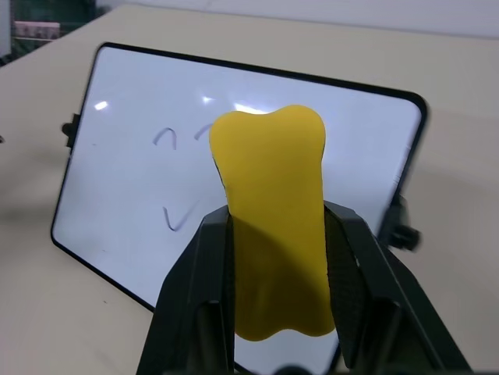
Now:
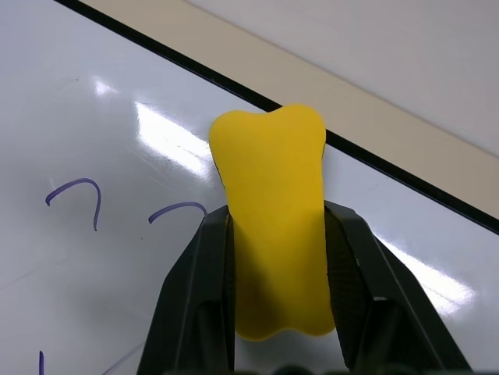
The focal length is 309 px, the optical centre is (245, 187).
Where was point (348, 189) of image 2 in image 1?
[285, 90]
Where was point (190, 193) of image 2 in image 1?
[210, 118]
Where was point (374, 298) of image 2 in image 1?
on the gripper
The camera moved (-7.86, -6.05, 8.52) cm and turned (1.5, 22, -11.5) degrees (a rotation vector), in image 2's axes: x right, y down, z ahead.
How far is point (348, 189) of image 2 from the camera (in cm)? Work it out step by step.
Same point in image 1: (285, 90)
Lens distortion: small
With the camera's turn undone = (285, 90) rotated by (-1.5, -22, 11.5) degrees = (184, 96)
Parallax in x = 184 - 348 = -164 px
Pixels from centre = 184 - 245 = -61 px
Depth = (focal length * move right - pixels from centre * move ahead) / parallax = (309 * (-7.86) - (-61) * 8.52) / (-164) = (-2428.74 - (-519.72)) / (-164) = -1909.02 / (-164) = 11.6 cm
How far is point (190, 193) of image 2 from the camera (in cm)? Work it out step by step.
Same point in image 1: (210, 118)
Lens distortion: small
With the camera's turn undone = (210, 118) rotated by (-1.5, -22, 11.5) degrees = (96, 100)
Parallax in x = 96 - 190 = -94 px
Pixels from centre = 96 - 245 = -149 px
Depth = (focal length * move right - pixels from centre * move ahead) / parallax = (309 * (-7.86) - (-149) * 8.52) / (-94) = (-2428.74 - (-1269.48)) / (-94) = -1159.26 / (-94) = 12.3 cm
